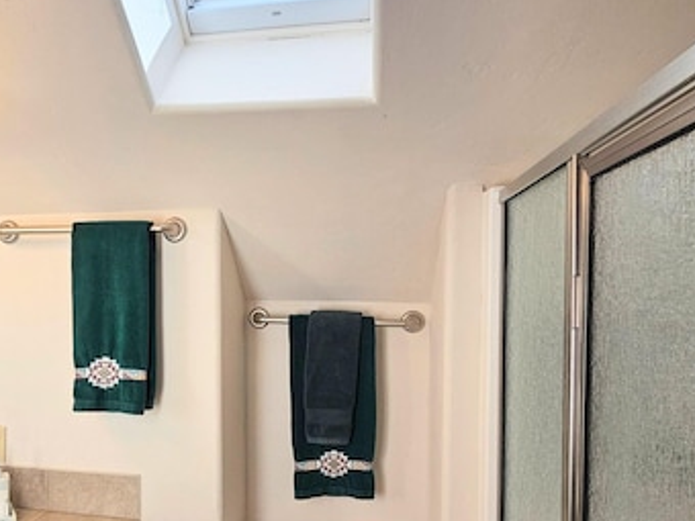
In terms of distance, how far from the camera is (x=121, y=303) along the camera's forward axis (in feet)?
4.60

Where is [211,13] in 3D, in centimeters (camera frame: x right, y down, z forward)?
(-36, -63, 131)

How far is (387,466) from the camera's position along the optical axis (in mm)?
1815

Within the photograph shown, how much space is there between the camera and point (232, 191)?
1.41m

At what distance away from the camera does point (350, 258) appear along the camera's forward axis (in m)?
1.63

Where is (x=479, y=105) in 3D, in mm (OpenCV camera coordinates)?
(275, -339, 1222)

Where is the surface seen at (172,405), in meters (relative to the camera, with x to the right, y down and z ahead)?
(-0.55, 0.45, 1.46)

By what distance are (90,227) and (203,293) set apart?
0.39 meters

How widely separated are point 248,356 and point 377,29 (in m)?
1.18

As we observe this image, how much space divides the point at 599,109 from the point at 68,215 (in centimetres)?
143

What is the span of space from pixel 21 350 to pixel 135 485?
1.87 feet

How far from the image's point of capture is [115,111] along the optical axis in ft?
3.91

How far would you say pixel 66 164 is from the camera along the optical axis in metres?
1.31

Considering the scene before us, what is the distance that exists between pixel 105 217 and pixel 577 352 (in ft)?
4.24

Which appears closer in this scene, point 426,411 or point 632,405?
point 632,405

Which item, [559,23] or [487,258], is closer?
[559,23]

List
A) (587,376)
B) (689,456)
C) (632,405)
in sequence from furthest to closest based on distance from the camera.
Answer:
(587,376), (632,405), (689,456)

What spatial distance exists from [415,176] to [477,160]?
149 millimetres

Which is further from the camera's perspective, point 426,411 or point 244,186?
point 426,411

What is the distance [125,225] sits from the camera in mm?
1423

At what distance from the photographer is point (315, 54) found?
50.7 inches

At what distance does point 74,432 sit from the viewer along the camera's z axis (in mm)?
1443

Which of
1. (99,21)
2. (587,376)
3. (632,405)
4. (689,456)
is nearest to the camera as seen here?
(689,456)
